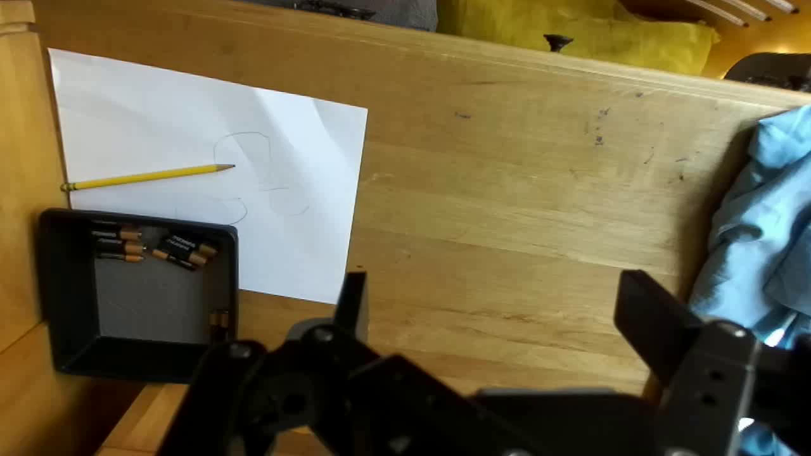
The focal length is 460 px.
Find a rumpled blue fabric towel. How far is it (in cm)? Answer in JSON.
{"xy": [747, 266], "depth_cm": 46.7}
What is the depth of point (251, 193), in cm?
47.3
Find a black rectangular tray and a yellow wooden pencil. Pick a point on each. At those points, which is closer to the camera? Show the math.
Black rectangular tray: at (142, 356), depth ~ 53.0 cm
Yellow wooden pencil: at (146, 177), depth ~ 46.5 cm
Depths: 46.5 < 53.0
Answer: yellow wooden pencil
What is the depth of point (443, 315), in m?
0.531
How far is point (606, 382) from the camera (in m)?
0.568
